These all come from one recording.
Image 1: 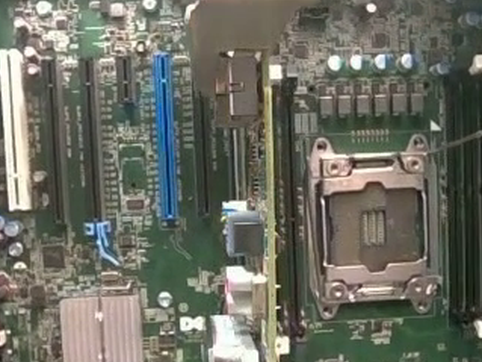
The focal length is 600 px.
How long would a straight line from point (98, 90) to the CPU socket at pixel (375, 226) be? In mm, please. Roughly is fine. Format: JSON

{"value_mm": 173}

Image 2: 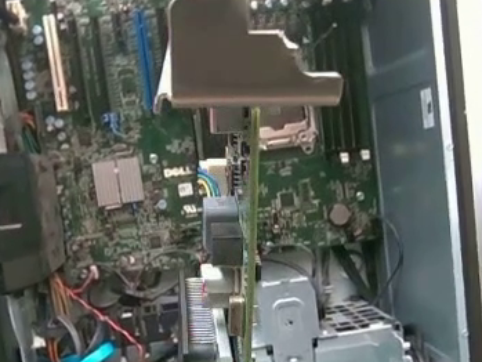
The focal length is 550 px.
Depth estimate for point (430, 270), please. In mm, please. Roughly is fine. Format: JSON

{"value_mm": 456}

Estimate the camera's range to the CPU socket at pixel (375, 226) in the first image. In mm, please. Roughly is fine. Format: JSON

{"value_mm": 343}

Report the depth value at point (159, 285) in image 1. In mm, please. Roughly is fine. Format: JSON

{"value_mm": 333}

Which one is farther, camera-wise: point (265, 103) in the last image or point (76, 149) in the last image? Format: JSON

{"value": "point (76, 149) in the last image"}

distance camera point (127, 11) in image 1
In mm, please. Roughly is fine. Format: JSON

{"value_mm": 335}

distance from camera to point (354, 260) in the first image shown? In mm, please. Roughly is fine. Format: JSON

{"value_mm": 340}

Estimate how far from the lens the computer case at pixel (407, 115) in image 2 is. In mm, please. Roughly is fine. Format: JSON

{"value_mm": 476}

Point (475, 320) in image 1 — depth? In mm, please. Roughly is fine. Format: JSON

{"value_mm": 340}

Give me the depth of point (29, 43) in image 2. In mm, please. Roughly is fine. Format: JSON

{"value_mm": 497}

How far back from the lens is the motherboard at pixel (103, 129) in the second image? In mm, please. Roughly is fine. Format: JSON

{"value_mm": 510}

